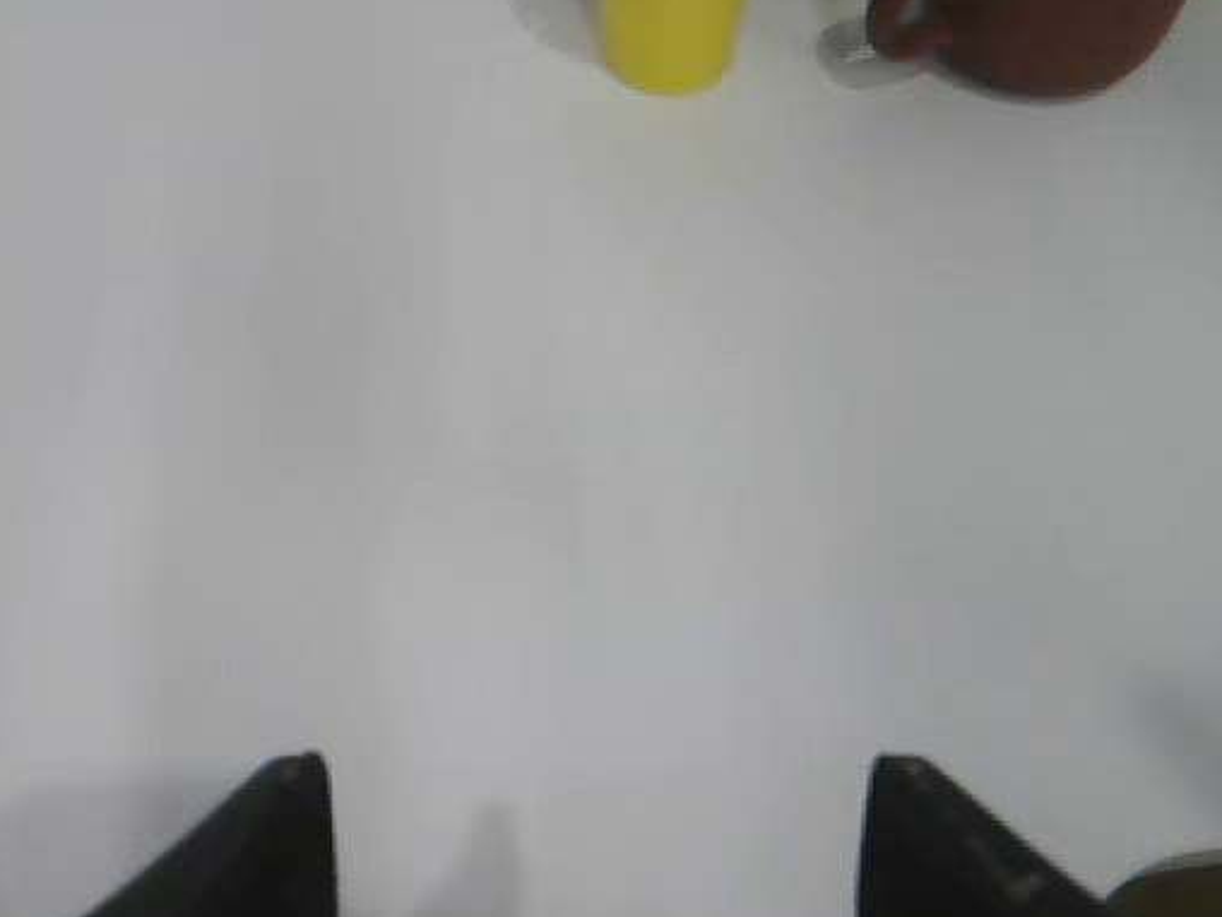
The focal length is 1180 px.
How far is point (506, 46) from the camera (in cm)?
44.8
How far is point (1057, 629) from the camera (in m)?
0.320
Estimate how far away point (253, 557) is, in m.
0.331
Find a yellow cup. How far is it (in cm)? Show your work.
Location: (667, 34)
Edge pixels: (602, 39), (737, 39)
Apparent size = 737 - 602 = 135 px
Real size: about 4.8 cm
Depth = focal length * real size / apparent size = 1180 * 4.8 / 135 = 42.0 cm
